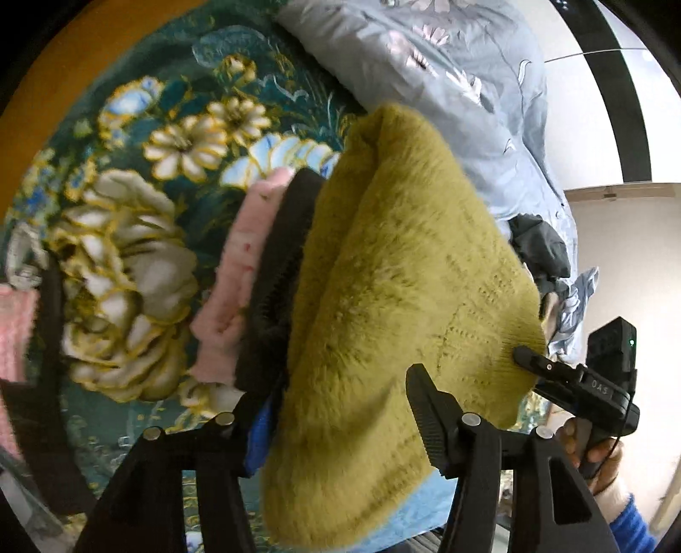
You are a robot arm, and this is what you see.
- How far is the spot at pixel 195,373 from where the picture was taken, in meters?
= 0.223
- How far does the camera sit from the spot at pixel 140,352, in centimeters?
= 19.2
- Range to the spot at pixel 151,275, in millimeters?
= 197
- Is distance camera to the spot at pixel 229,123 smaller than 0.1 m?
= No.
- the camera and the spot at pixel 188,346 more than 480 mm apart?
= No.
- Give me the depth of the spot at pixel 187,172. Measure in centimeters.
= 20.9
